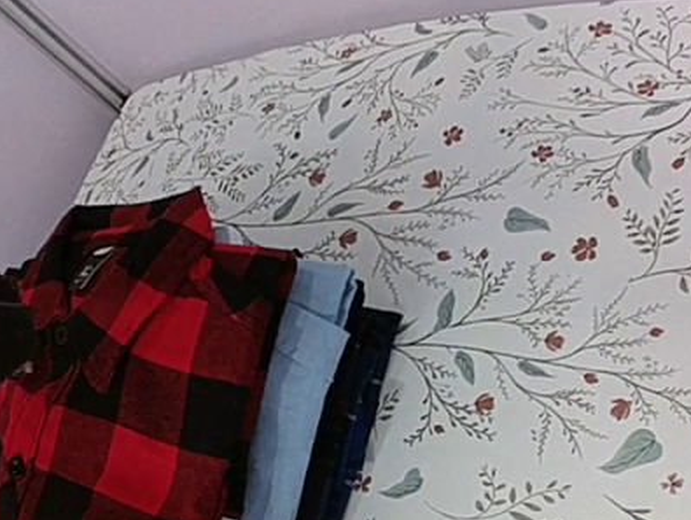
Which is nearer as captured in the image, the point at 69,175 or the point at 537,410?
the point at 537,410

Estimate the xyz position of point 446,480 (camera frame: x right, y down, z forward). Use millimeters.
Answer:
(55, 123, 315)

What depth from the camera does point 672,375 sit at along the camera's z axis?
276 millimetres

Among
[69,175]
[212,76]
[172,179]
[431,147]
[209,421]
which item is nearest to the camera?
[209,421]

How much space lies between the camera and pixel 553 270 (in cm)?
34.1

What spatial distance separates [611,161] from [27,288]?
39.4cm

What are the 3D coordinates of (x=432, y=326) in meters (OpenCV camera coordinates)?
(0.054, 0.041, 0.365)

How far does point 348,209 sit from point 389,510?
8.76 inches

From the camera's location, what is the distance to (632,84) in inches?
14.62

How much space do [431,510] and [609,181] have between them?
228 millimetres

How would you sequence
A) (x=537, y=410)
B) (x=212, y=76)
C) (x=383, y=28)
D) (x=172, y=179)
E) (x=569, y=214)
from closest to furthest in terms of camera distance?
(x=537, y=410)
(x=569, y=214)
(x=383, y=28)
(x=172, y=179)
(x=212, y=76)

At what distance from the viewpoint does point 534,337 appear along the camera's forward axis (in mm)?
328

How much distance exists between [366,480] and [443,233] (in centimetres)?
16.7

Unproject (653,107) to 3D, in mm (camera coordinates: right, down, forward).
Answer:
(204, -105, 354)

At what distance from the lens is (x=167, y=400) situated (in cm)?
28.8

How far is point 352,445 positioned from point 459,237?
0.150m

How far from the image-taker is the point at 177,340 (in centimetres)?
29.4

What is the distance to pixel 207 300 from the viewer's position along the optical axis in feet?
0.985

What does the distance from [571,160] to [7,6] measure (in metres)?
0.693

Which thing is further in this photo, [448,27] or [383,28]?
[383,28]

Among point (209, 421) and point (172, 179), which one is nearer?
point (209, 421)

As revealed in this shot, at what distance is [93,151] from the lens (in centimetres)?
78.7

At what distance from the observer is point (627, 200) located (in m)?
0.335
